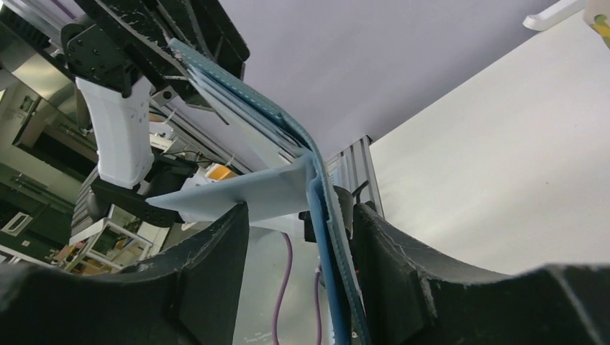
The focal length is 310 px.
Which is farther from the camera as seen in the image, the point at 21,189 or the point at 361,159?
the point at 21,189

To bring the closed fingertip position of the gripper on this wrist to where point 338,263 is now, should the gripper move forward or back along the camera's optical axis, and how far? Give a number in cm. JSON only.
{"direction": "back", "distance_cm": 5.4}

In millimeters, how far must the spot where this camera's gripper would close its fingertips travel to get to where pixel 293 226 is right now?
304

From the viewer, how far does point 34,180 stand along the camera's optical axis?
4.448 metres

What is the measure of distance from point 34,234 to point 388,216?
18.406 ft

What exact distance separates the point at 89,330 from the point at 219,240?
2.12 inches

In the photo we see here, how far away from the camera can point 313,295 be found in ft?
1.808

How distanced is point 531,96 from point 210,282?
559 mm

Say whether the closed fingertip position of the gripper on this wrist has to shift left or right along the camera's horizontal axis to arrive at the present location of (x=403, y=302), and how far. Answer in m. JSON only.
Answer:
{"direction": "right", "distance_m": 0.026}

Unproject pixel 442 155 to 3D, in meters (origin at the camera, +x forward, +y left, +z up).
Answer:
(0.534, -0.240, 0.031)

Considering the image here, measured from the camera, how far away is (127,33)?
0.194 meters

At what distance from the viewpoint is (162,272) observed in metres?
0.069

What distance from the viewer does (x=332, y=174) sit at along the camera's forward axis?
74.4 centimetres

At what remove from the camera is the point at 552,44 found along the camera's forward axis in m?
0.504

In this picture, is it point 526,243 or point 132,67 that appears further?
point 526,243

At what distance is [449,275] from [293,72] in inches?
25.01

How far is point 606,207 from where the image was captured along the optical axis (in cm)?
32.5

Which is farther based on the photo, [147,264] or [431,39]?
[431,39]

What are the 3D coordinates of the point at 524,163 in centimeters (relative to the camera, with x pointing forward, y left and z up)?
(41.8, -29.9, 1.4)

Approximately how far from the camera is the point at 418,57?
0.620m

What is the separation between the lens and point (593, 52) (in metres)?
0.444

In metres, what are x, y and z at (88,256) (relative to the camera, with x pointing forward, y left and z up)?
(3.965, 2.761, -1.073)

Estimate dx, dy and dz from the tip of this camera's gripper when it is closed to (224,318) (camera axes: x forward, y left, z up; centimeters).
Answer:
(-4.8, 2.4, -3.1)

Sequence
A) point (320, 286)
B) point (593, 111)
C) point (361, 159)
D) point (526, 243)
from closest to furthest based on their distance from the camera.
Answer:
point (526, 243) → point (593, 111) → point (320, 286) → point (361, 159)

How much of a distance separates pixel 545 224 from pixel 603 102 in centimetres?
18.4

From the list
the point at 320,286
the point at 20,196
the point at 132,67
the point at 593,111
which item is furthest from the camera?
the point at 20,196

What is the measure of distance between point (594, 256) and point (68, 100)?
854mm
